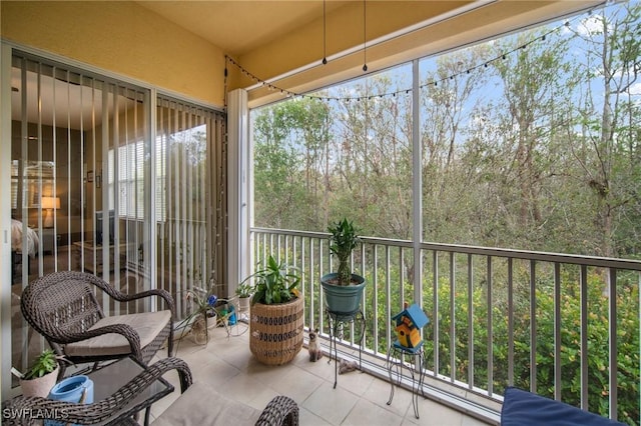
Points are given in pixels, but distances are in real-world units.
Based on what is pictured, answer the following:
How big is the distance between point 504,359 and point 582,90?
7.65ft

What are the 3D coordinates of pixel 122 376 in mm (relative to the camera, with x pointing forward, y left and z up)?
(1726, 1282, -1061)

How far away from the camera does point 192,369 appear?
83.8 inches

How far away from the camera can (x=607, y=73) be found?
5.87ft

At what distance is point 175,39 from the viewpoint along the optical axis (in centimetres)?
255

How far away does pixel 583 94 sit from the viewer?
1898 mm

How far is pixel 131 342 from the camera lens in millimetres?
1567

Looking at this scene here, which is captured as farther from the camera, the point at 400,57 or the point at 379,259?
the point at 379,259

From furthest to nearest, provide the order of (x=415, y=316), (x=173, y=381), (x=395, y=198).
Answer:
(x=395, y=198), (x=173, y=381), (x=415, y=316)

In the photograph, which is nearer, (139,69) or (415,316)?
(415,316)

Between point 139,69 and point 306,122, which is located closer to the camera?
point 139,69

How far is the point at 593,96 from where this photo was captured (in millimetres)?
1854

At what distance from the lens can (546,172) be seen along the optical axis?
7.05 ft

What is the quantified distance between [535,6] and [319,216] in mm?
2659

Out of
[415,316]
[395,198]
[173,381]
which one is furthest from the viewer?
[395,198]

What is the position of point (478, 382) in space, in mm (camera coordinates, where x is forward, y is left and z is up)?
(2648, -1569, -1689)

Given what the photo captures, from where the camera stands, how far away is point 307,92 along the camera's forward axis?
2672 millimetres

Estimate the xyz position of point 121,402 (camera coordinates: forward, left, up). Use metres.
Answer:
(1.04, 0.78, -0.74)

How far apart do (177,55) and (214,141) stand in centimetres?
86

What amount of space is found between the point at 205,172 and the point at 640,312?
137 inches

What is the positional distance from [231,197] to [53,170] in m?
1.41

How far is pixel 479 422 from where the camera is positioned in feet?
5.39

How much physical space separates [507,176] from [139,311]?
353cm
